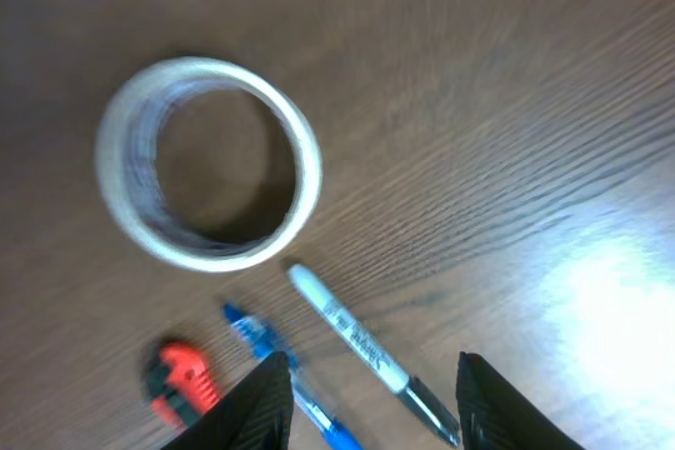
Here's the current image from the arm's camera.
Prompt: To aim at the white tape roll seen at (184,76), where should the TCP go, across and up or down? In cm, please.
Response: 8.1 centimeters to the left, then 5.7 centimeters up

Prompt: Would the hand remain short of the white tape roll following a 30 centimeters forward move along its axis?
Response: no

